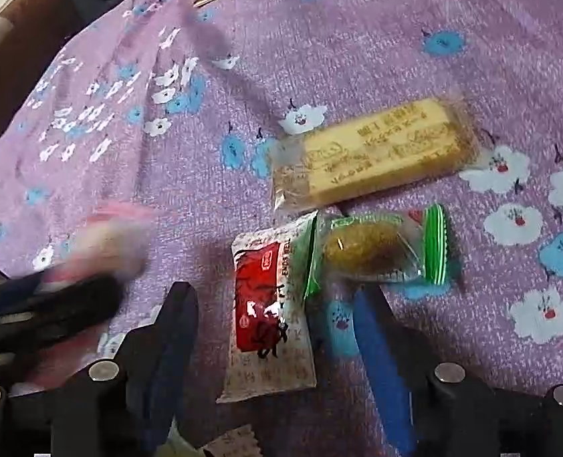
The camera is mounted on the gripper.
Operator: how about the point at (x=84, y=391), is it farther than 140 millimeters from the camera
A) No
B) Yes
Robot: A) No
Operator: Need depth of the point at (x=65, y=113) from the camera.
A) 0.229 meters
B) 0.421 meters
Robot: B) 0.421 meters
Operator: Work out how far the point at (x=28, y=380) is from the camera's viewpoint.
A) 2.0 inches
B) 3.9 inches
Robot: B) 3.9 inches
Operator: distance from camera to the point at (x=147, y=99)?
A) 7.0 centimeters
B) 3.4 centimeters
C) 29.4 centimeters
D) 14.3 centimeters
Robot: C) 29.4 centimeters
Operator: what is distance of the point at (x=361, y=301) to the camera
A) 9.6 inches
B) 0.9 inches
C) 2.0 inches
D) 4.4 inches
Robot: D) 4.4 inches
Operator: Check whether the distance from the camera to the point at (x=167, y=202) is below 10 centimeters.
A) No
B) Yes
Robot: A) No
